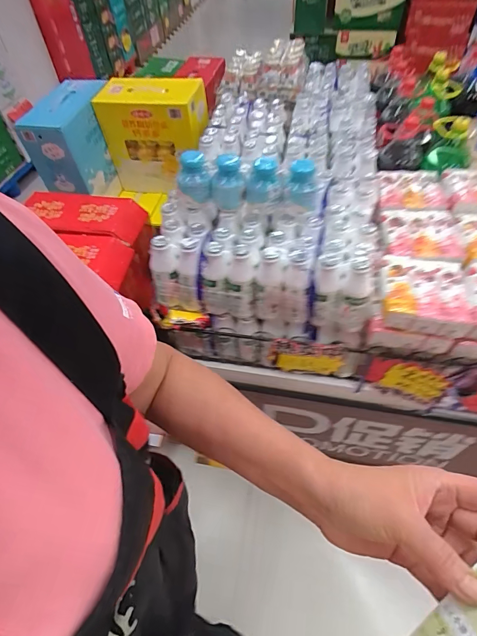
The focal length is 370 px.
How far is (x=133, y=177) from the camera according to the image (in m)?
1.140

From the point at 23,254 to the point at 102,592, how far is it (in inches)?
7.86

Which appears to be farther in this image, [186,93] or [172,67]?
[172,67]

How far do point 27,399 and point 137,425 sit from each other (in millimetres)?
126

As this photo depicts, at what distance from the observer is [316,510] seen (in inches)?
11.04

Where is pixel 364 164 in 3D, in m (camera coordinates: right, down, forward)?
(0.283, -0.344, 0.843)

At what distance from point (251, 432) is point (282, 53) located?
1067 millimetres

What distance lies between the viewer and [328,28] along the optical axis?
1765 millimetres

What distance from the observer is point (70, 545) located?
21.2 cm

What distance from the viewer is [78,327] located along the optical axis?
21.9cm

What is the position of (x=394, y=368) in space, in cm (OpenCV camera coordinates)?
(28.9, 9.3, 69.5)

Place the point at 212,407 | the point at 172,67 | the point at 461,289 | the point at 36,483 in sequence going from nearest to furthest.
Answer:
the point at 36,483 → the point at 212,407 → the point at 461,289 → the point at 172,67

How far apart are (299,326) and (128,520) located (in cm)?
55.1

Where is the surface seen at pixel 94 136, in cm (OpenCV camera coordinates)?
(-39.4, -49.7, 102.5)

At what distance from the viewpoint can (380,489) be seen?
0.862ft

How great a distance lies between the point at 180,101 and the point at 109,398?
91.1cm

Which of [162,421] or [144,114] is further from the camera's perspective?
[144,114]

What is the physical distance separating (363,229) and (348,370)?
0.283 meters

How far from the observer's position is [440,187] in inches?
31.02

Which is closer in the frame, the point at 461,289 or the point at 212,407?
the point at 212,407

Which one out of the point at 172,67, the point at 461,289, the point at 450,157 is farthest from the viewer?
the point at 172,67

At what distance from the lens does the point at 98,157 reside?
103.9 centimetres

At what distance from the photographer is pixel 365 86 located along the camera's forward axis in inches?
39.97
